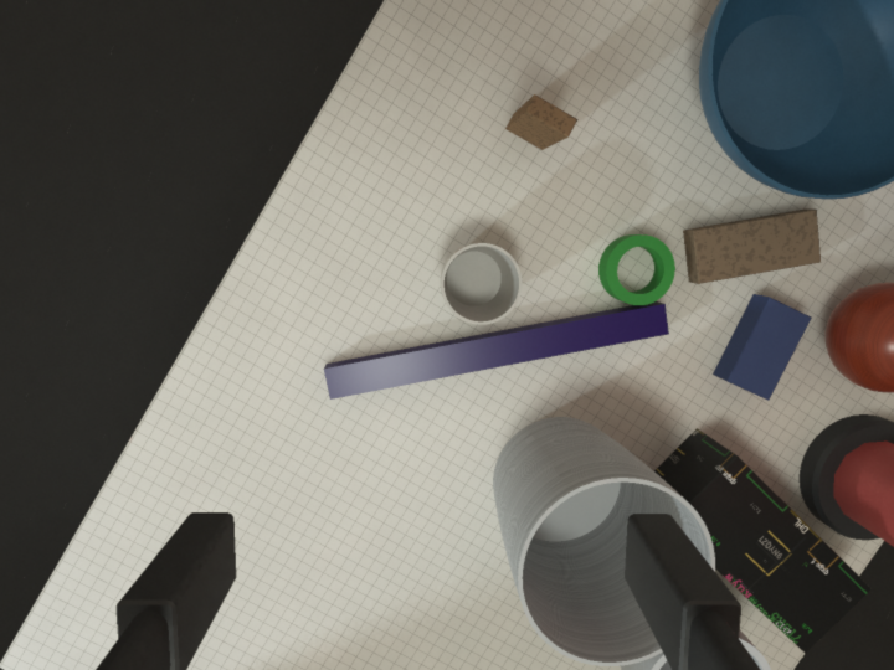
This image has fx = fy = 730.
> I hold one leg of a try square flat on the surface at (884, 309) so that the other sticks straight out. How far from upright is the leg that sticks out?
~53°
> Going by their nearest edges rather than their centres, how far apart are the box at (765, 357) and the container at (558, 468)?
~8.5 centimetres
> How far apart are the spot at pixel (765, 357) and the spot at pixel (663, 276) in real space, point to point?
~9.1 centimetres
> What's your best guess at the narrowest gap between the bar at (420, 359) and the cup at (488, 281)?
~1.6 centimetres
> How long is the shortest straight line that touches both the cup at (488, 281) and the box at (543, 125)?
~7.2 centimetres
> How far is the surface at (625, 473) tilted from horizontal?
~89°
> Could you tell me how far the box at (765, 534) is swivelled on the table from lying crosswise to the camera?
~44°
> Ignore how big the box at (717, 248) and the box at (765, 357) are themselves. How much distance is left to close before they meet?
~1.6 centimetres
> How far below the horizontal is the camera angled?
~80°
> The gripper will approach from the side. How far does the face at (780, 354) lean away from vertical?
~90°
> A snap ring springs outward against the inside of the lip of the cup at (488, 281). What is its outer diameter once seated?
~4.7 centimetres
